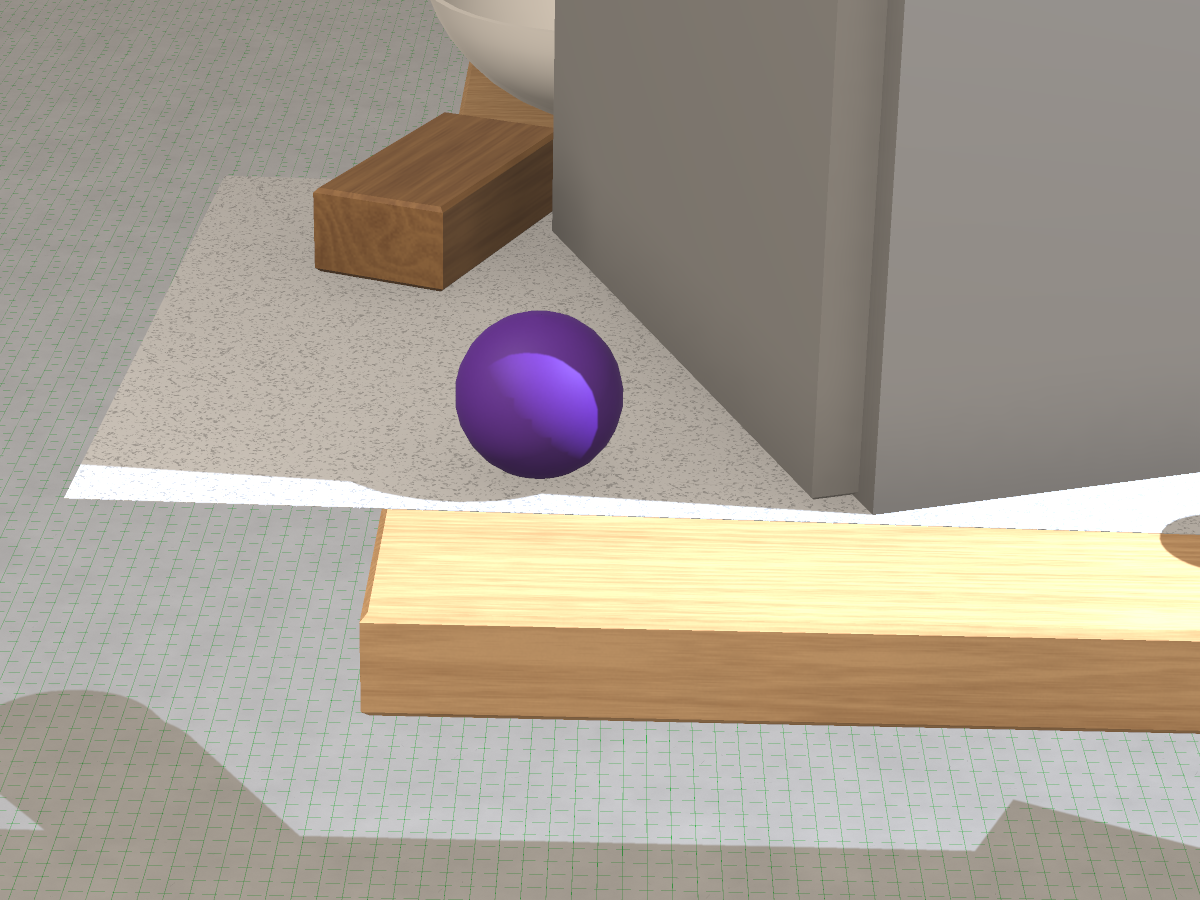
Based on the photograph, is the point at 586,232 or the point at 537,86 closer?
the point at 586,232

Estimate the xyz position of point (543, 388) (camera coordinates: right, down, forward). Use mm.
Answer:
(-15, -17, 776)

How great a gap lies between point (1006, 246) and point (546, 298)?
8.34 inches

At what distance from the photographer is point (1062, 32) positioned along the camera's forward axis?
747 millimetres

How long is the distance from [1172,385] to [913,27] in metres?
0.139

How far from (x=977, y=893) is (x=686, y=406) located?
1.347 metres

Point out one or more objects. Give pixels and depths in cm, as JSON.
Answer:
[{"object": "ball", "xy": [539, 394], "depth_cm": 77.6}]

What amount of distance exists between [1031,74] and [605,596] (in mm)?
176

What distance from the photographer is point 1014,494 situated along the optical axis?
0.799 meters

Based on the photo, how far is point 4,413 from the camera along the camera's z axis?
2933 millimetres

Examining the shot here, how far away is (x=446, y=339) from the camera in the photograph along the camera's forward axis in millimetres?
901

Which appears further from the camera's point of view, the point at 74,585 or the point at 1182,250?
the point at 74,585

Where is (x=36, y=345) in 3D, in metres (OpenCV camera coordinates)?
(-0.612, -0.114, 3.107)

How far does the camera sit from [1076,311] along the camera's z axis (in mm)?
782

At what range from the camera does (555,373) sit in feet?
2.549

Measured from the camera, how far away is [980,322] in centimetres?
77.3

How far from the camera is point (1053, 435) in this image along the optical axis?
0.795m

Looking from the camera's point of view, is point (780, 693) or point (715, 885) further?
point (715, 885)
